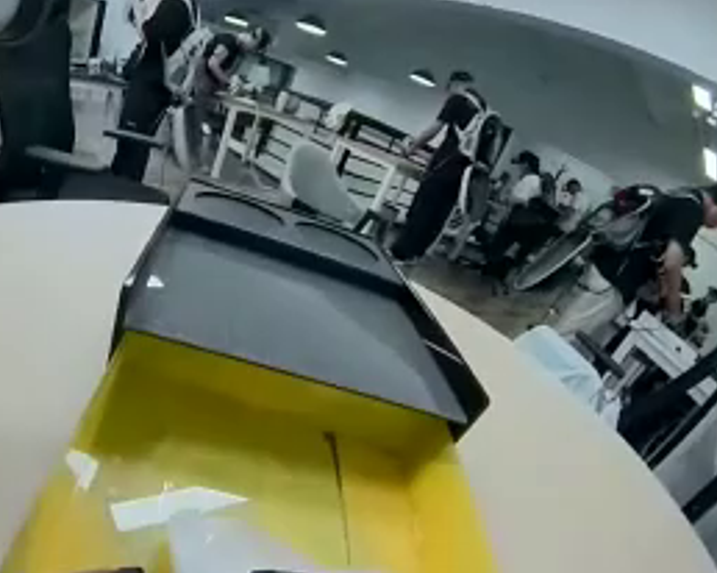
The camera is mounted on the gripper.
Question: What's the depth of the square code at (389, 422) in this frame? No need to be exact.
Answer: Not in view

Question: Need depth of the tray at (259, 438) from the camera. No need to be exact.
Answer: 23cm

